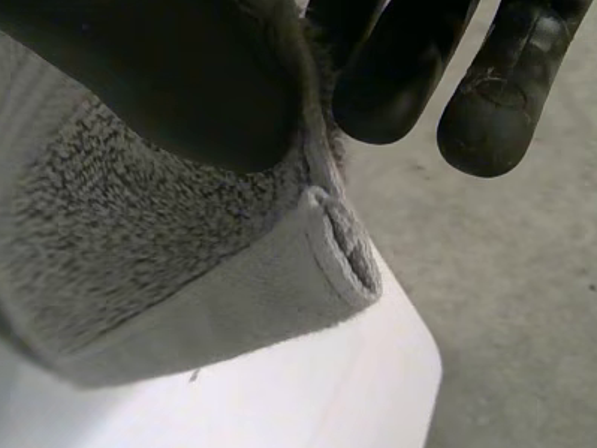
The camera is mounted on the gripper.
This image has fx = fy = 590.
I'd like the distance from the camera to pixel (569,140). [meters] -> 0.676 metres
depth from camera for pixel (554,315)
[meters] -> 0.751 metres
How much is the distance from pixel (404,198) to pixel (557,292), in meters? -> 0.220 metres
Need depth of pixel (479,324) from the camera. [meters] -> 0.792 metres
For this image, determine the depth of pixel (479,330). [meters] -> 0.794 metres
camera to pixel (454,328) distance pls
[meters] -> 0.807 metres
